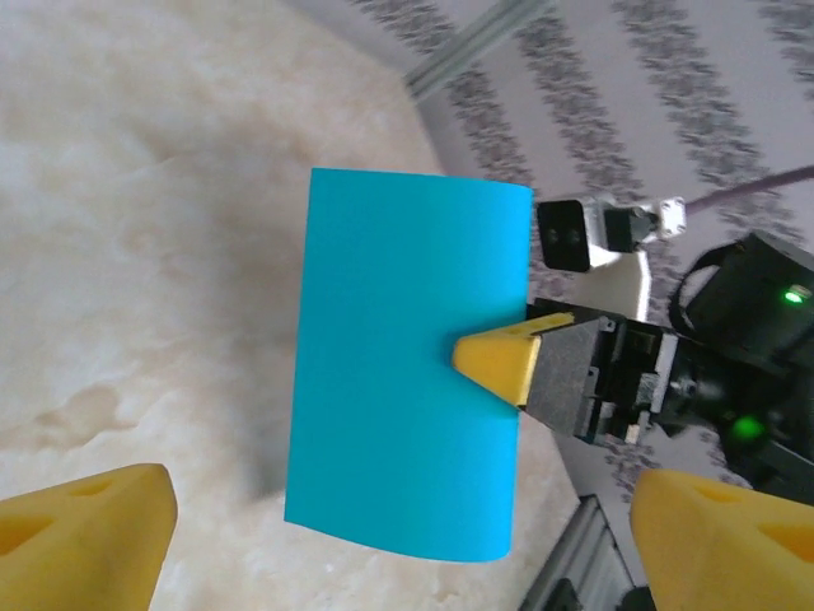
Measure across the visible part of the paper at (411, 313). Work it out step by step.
Physical span ~ 19.2 cm
Opposite edges: (396, 553), (420, 174)
Span in the image = sqrt((420 - 396)**2 + (553 - 174)**2) = 380 px
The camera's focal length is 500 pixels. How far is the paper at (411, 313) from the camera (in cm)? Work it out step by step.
Distance = focal length * physical span / span in the image = 500 * 19.2 / 380 = 25.3 cm
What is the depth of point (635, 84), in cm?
69.7
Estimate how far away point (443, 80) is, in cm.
84.9
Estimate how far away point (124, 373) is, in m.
0.269
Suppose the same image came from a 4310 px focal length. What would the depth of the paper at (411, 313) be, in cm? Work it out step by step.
Distance = focal length * physical span / span in the image = 4310 * 19.2 / 380 = 217.8 cm
